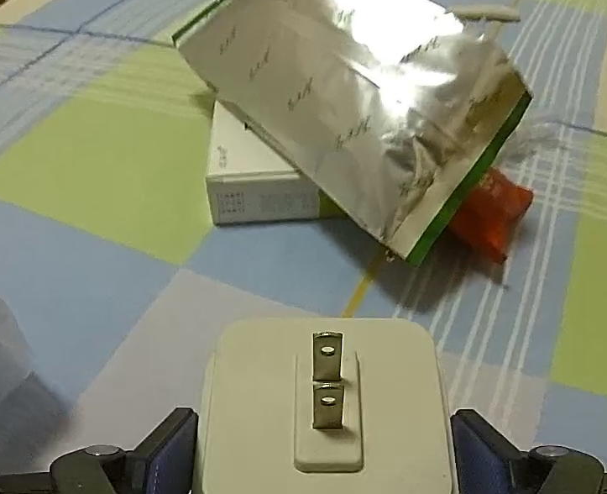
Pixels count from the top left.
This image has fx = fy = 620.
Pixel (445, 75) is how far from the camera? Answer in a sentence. Pixel (445, 75) sits 21.5 cm from the camera.
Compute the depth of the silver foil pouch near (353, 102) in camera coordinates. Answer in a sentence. Looking through the camera, the silver foil pouch near (353, 102) is about 22.3 cm away.
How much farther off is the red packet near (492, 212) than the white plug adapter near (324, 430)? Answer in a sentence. From the camera, the red packet near (492, 212) is more distant than the white plug adapter near (324, 430) by 11.6 cm.
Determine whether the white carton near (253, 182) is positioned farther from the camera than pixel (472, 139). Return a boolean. true
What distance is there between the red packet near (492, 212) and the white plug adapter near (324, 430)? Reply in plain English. Straight-line distance, the red packet near (492, 212) to the white plug adapter near (324, 430): 14.4 cm.
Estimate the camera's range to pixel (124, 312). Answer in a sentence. Pixel (124, 312) has a depth from the camera of 23.5 cm.
